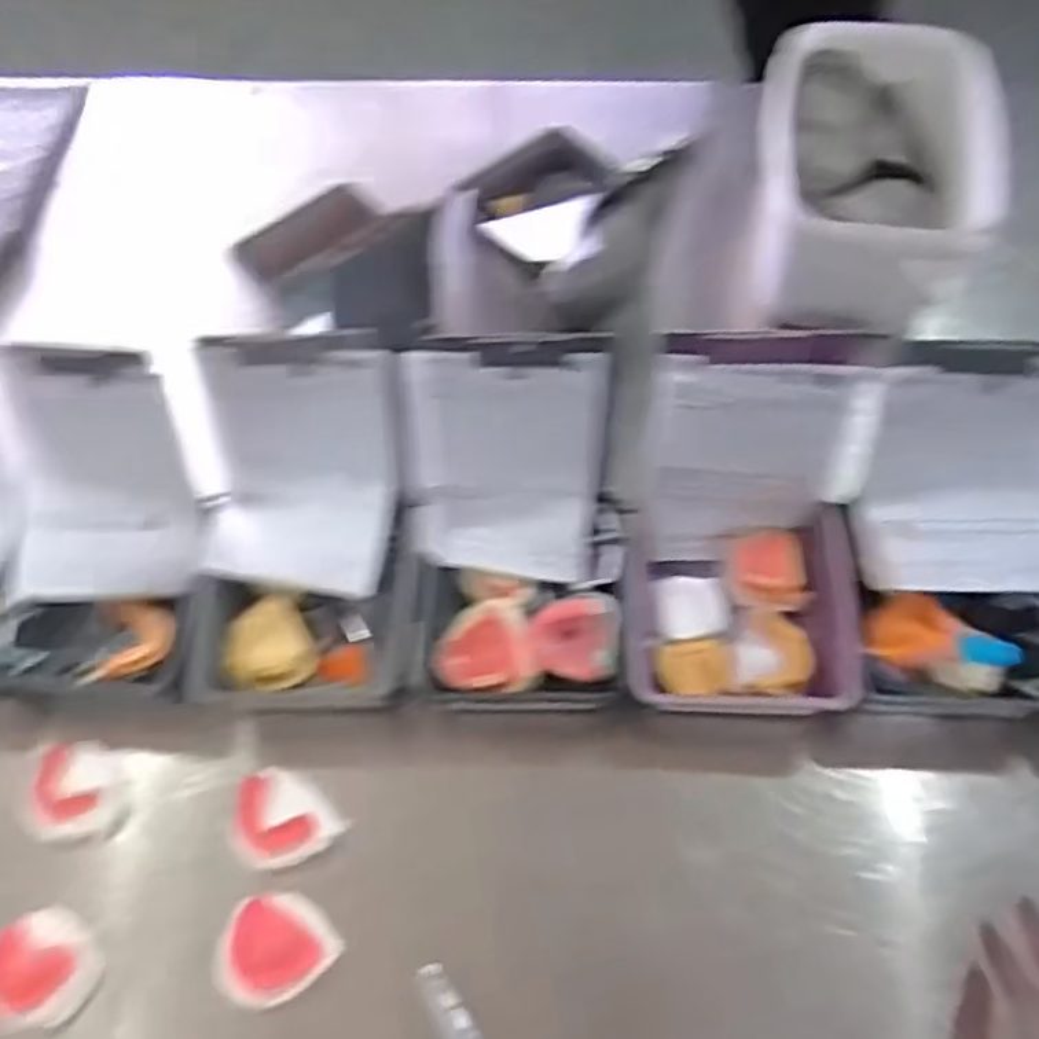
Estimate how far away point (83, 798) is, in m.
0.69
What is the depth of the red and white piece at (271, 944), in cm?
64.4
